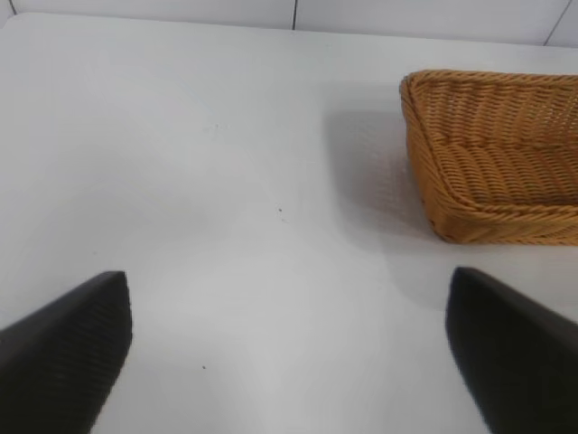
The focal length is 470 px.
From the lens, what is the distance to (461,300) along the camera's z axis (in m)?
0.116

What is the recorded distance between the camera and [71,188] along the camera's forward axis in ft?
1.510

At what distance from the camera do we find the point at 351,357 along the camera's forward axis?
379 millimetres

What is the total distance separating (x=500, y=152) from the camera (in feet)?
1.717

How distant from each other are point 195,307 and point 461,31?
1.854 ft

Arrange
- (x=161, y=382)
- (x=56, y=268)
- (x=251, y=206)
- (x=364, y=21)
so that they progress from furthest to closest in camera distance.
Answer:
(x=364, y=21) → (x=251, y=206) → (x=56, y=268) → (x=161, y=382)

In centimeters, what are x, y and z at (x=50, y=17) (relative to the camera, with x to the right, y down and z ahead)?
(-32.9, -25.2, 63.4)

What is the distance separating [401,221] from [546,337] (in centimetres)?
39.4

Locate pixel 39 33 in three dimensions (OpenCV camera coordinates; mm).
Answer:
(-331, -223, 611)

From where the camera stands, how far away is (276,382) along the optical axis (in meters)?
0.361

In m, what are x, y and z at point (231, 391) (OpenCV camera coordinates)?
(-0.047, 0.141, 0.354)

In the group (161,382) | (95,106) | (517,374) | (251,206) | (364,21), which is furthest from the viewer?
(364,21)

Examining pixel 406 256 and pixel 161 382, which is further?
pixel 406 256

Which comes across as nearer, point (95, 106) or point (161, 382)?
point (161, 382)

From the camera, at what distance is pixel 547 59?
0.686 metres

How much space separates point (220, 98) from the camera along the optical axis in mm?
566

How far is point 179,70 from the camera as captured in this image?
1.939ft

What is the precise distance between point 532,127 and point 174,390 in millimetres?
460

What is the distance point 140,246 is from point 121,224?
32 millimetres

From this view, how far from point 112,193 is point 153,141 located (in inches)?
3.13

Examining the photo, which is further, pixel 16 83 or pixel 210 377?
pixel 16 83

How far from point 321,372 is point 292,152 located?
0.245 metres

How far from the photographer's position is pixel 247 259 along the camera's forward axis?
428mm
